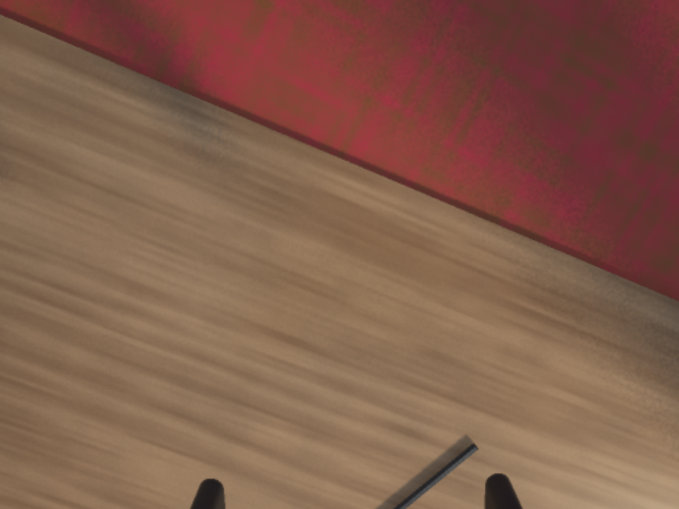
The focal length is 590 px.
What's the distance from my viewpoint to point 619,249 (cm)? 20.2 centimetres
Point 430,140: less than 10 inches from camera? yes
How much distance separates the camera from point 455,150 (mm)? 195 millimetres
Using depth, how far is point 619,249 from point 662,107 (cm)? 4.8 centimetres
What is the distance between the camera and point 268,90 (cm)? 18.9 centimetres
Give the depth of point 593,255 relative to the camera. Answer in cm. 20.3 centimetres
